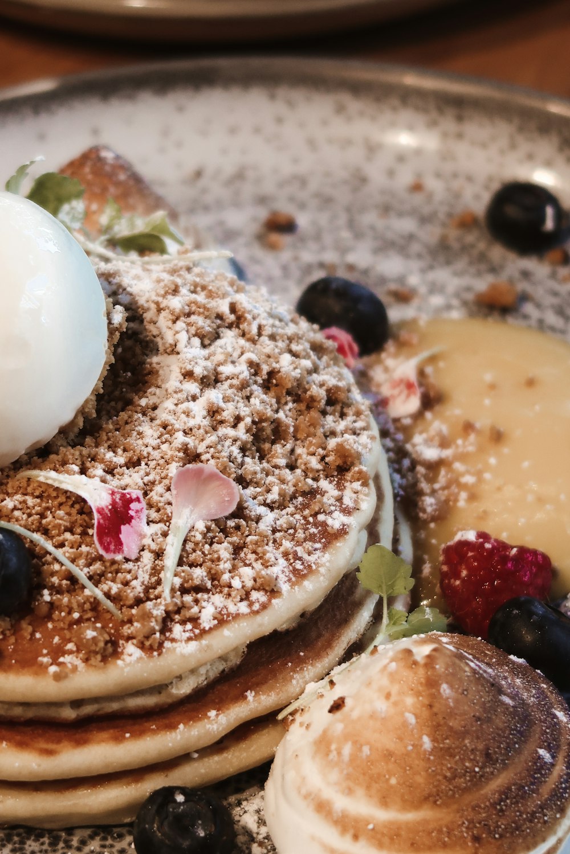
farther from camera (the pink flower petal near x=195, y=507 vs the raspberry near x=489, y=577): raspberry
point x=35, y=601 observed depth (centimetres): 18.3
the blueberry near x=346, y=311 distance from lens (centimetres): 26.4
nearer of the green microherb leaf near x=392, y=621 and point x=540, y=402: green microherb leaf near x=392, y=621
